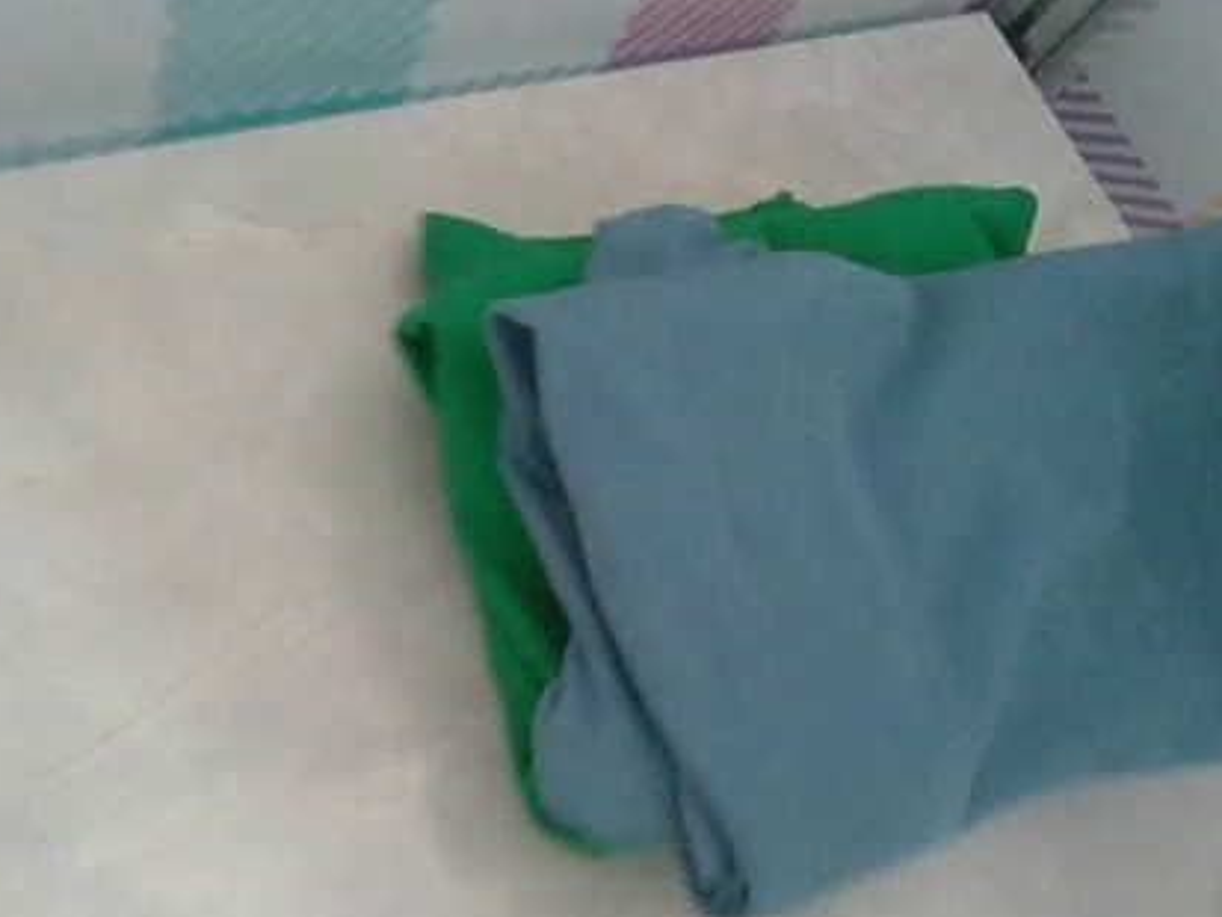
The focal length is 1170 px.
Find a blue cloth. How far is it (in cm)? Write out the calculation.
Location: (912, 554)
Edges: (873, 272), (915, 848)
Span in pixels = √((915 - 873)² + (848 - 272)²) = 578 px
True span ≈ 15.4 cm
Depth = focal length · true span / span in pixels = 1170 · 15.4 / 578 = 31.2 cm
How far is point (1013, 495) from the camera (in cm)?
31.3
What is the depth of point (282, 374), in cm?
32.4
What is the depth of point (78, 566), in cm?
28.5
